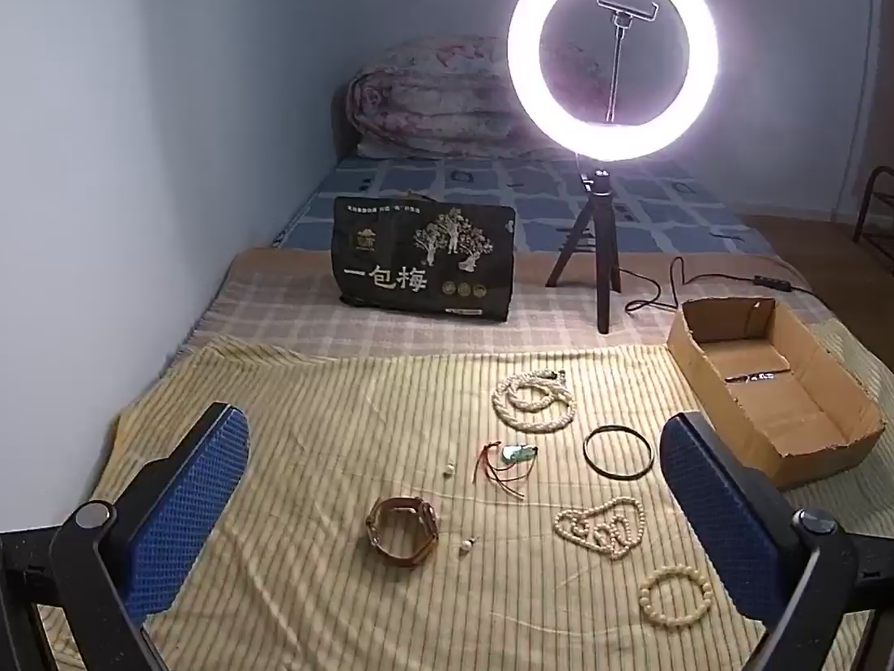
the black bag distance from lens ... 64 centimeters.
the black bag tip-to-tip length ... 24 centimeters.
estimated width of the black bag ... 15 centimeters.
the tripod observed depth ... 62 centimeters.
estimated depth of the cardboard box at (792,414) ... 45 centimeters.
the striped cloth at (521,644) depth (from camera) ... 28 centimeters.
